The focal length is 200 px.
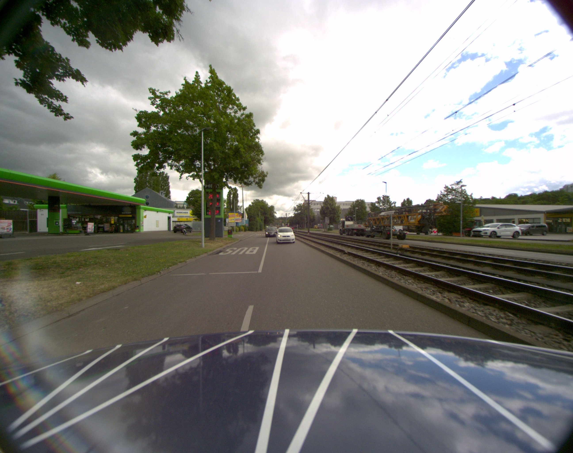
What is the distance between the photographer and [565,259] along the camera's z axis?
10.1m

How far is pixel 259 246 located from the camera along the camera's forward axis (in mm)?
17128

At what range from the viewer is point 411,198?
61.2m

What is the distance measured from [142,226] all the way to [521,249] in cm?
4299

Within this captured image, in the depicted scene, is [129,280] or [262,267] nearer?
[129,280]

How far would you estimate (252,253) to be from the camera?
42.8 ft

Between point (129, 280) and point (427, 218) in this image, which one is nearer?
point (129, 280)

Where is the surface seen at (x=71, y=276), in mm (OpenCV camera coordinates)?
(-6238, 1376, 5797)

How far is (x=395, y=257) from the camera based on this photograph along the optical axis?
9711 mm

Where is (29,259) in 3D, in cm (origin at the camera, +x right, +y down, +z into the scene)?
(-1017, 120, 794)

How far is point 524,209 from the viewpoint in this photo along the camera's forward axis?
40.6 meters

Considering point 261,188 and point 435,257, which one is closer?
point 435,257

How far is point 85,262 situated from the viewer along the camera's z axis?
282 inches

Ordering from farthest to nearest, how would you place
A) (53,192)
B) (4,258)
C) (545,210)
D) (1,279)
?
(545,210), (53,192), (4,258), (1,279)

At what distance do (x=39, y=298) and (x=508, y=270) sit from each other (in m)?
13.5

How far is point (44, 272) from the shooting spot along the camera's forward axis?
5756 mm

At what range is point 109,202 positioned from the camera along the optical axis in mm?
29272

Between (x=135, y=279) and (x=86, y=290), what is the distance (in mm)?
1242

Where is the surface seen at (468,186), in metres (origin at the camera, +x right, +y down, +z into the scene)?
(20.62, -4.83, 23.00)

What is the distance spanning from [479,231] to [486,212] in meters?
36.6

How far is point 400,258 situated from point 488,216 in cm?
5650

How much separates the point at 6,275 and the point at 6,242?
15.6 meters

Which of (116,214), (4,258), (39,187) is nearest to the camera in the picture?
(4,258)
